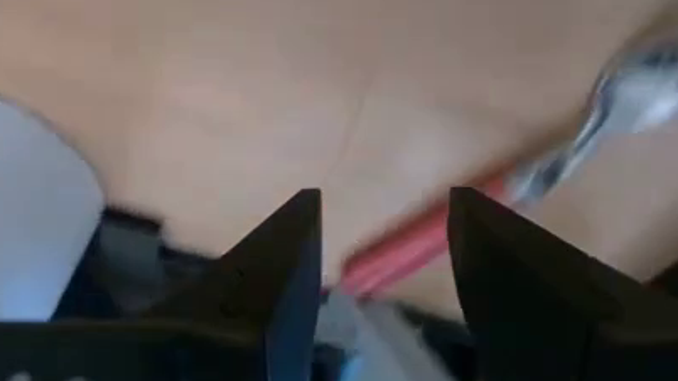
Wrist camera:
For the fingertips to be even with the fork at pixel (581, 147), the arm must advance 2.2 in.
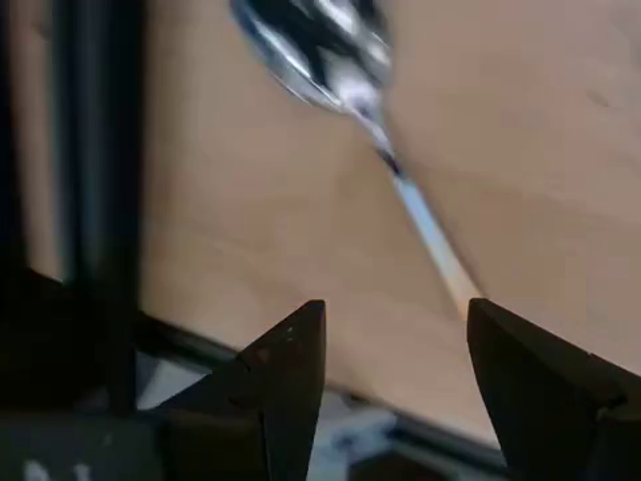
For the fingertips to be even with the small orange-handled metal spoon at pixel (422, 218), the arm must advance 1.1 in.
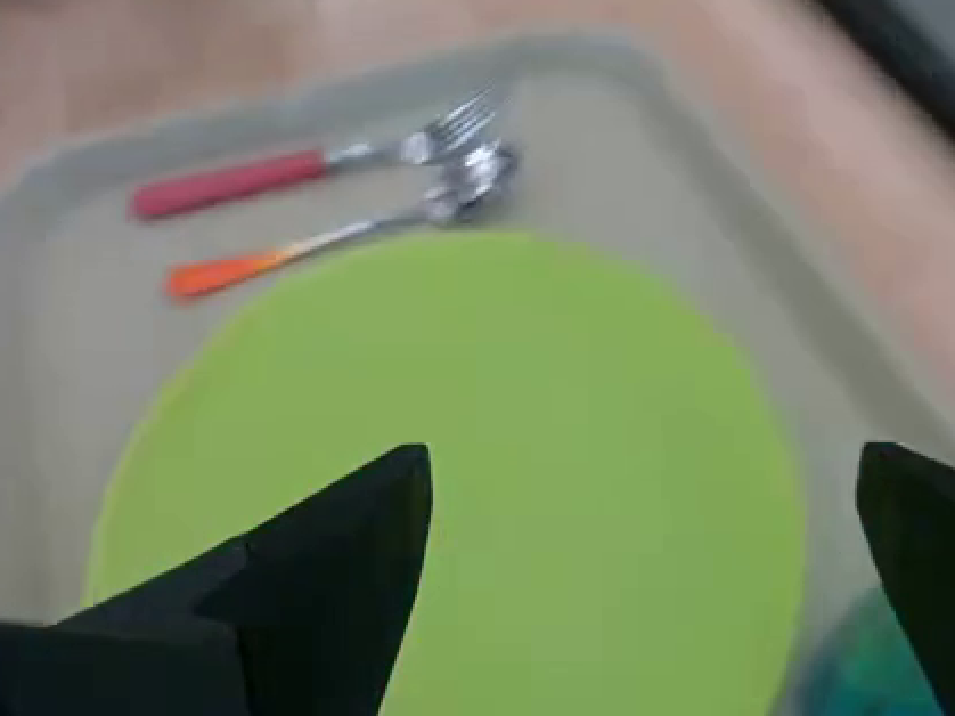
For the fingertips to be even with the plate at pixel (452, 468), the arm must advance 5.9 in.
